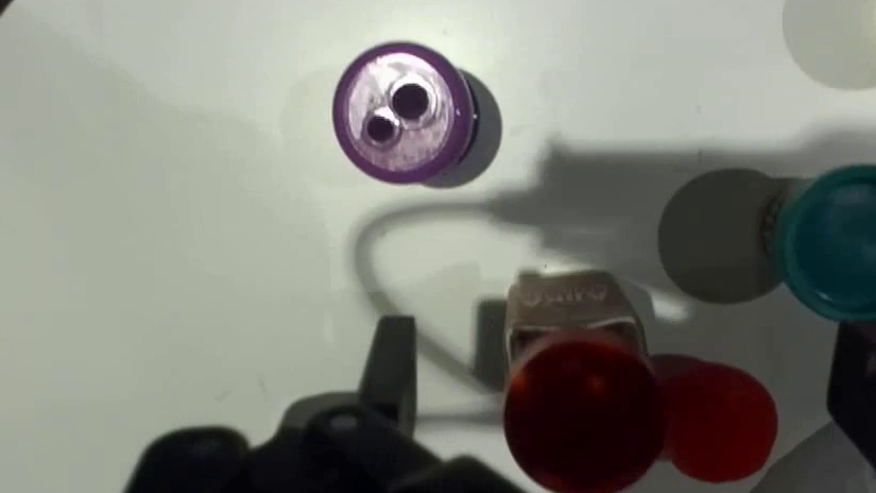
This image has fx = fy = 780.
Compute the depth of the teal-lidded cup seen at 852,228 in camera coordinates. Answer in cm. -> Maybe 25.2 cm.
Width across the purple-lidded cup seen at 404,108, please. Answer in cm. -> Looks like 4.6 cm.
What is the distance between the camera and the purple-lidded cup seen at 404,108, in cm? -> Around 24.7 cm.
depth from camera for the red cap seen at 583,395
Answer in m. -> Roughly 0.203 m.
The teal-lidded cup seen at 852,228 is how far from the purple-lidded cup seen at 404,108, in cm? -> Around 15.0 cm.
